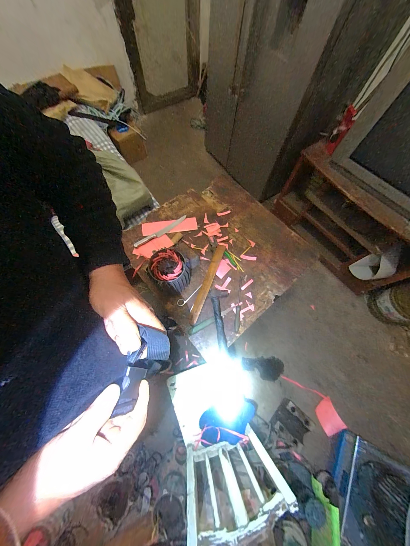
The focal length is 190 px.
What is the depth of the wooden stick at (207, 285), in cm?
80.6
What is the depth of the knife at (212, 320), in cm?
77.2
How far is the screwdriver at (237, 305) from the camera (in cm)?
79.4
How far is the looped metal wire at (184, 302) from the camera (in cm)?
80.6
